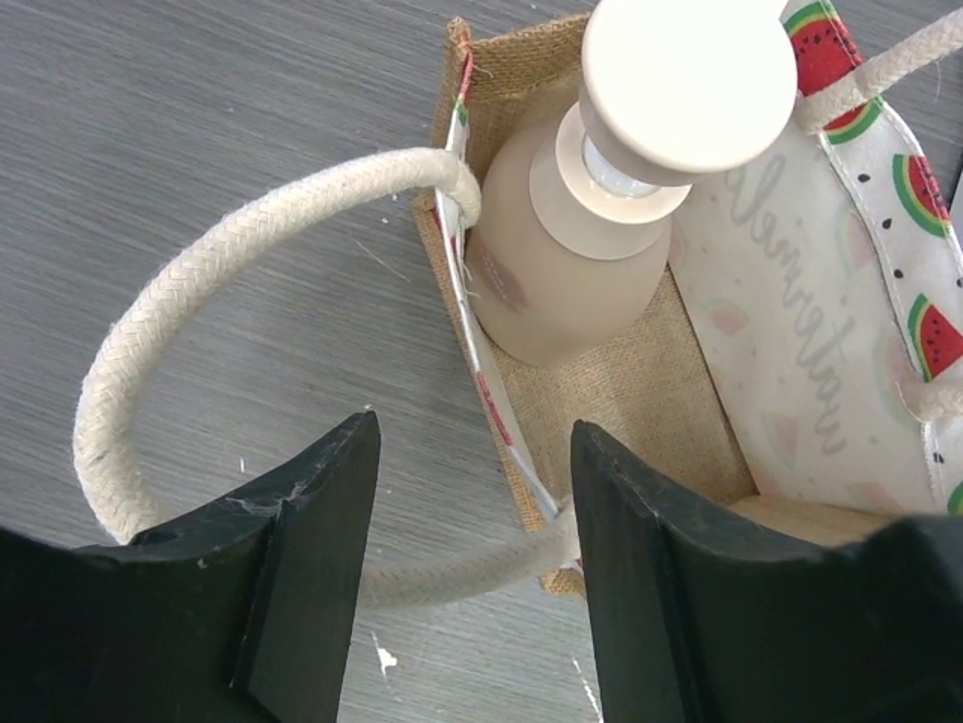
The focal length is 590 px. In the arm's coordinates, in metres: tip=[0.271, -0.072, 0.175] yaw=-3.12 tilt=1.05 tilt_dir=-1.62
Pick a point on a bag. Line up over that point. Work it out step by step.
Bag: at (804, 315)
Where the gripper would land: (438, 448)
Offset right in the picture: about 0.155 m
Offset up in the picture: about 0.057 m
Picture right, in the arm's axes = (cos(yaw), sin(yaw)) = (cos(-3.12), sin(-3.12)) = (-1.000, -0.022)
Picture up, in the arm's axes = (-sin(yaw), cos(yaw)) = (0.022, -1.000)
Move = offset right * picture right + offset up * picture up = 0.155 * (-1.000, -0.022) + 0.057 * (0.022, -1.000) = (-0.154, -0.060) m
Target = tip + move = (0.271, -0.072) + (-0.154, -0.060) = (0.117, -0.132) m
Length of the move = sqrt((-0.154)^2 + (-0.060)^2) = 0.165 m
Lined up to begin with (within 0.02 m)? 0.165 >= 0.02, so no
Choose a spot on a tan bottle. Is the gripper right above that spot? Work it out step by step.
Tan bottle: at (566, 252)
Where the gripper would land: (438, 448)
Offset right in the picture: about 0.031 m
Offset up in the picture: about 0.058 m
Picture right, in the arm's axes = (cos(yaw), sin(yaw)) = (cos(-3.12), sin(-3.12)) = (-1.000, -0.022)
Picture up, in the arm's axes = (-sin(yaw), cos(yaw)) = (0.022, -1.000)
Move = offset right * picture right + offset up * picture up = 0.031 * (-1.000, -0.022) + 0.058 * (0.022, -1.000) = (-0.030, -0.059) m
Target = tip + move = (0.271, -0.072) + (-0.030, -0.059) = (0.241, -0.131) m
Length of the move = sqrt((-0.030)^2 + (-0.059)^2) = 0.066 m
Lined up (within 0.02 m)? 0.066 >= 0.02, so no
